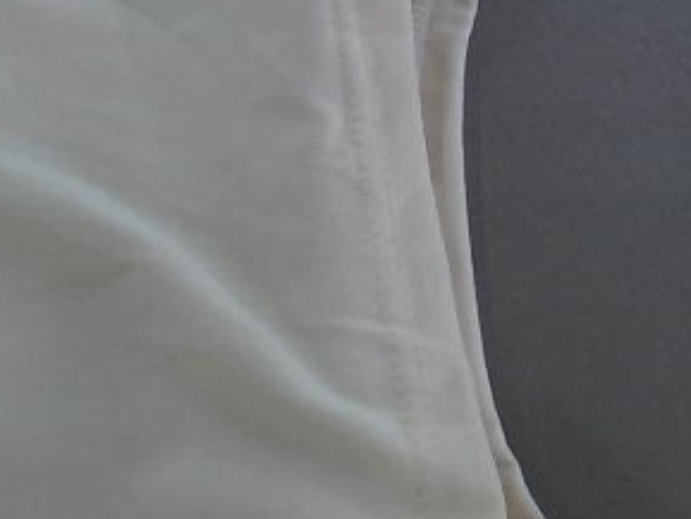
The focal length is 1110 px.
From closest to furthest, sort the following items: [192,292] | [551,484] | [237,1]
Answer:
[551,484], [192,292], [237,1]

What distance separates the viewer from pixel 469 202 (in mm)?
275

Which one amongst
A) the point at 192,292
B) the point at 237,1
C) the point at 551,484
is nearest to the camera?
the point at 551,484

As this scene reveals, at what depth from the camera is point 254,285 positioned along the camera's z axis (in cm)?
27.0

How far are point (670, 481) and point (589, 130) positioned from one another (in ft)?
0.29

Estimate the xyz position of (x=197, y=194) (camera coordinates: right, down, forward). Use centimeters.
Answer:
(-3.8, -1.6, 28.2)

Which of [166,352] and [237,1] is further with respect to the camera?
[237,1]

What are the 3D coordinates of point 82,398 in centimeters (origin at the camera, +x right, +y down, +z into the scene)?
(-6.3, 3.3, 26.3)

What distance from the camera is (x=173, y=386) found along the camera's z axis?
0.26m

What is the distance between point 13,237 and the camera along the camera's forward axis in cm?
28.2

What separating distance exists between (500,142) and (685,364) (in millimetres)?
72

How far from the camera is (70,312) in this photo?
27.3 centimetres

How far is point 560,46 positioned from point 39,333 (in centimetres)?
15.1

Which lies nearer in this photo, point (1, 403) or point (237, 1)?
point (1, 403)

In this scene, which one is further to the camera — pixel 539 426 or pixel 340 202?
pixel 340 202

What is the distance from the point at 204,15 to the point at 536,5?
89 mm

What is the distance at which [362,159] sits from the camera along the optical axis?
0.908ft

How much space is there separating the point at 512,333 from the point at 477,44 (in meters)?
0.08

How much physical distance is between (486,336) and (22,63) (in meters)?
0.15

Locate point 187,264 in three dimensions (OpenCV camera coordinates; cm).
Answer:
(-3.9, 0.1, 27.4)

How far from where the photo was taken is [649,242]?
266 mm

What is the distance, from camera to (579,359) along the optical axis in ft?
0.84

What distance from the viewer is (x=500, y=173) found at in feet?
0.91
